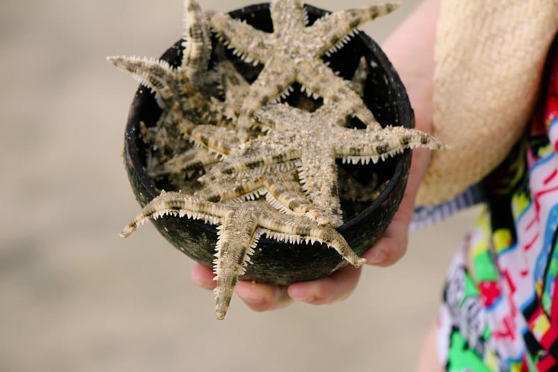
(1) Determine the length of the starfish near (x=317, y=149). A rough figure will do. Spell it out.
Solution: One hundred seven millimetres
